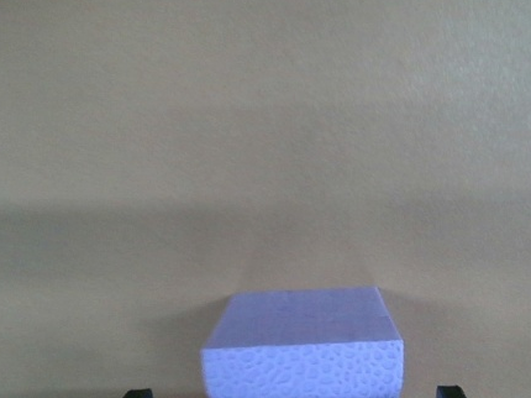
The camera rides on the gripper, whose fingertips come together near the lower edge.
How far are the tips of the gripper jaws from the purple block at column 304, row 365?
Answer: Approx. 2.8 centimetres
